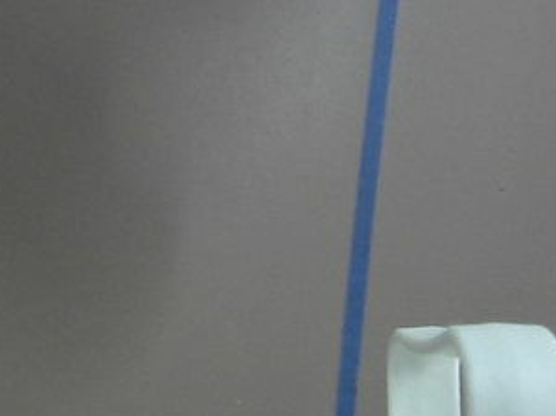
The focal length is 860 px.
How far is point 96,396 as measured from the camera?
0.333 m

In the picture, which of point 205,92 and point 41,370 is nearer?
point 41,370

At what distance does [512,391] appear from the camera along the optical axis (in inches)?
6.49

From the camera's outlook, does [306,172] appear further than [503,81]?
No

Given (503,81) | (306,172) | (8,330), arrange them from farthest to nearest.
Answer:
1. (503,81)
2. (306,172)
3. (8,330)

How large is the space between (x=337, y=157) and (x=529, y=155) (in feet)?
0.352

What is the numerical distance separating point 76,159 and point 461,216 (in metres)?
0.184

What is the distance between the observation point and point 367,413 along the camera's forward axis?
38.0 cm

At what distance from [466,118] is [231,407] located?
0.182 m

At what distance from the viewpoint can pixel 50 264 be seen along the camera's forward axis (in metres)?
0.334

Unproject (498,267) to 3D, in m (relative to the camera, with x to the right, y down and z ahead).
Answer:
(0.106, 0.029, 0.419)

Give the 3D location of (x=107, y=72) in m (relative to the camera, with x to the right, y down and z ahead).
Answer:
(-0.070, -0.056, 0.353)

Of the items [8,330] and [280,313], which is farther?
[280,313]

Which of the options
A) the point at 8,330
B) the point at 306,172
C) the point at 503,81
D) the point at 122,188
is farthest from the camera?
the point at 503,81

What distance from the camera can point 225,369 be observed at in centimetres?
35.6

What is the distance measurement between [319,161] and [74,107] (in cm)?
11.1

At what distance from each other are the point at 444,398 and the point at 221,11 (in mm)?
231

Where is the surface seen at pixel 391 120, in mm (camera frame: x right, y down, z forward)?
(53, -41, 405)

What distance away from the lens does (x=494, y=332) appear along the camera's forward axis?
0.171m

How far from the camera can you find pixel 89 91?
1.145 ft

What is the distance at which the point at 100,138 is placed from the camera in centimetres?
34.8

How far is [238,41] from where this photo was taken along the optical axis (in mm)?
379

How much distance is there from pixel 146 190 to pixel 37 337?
7.4cm
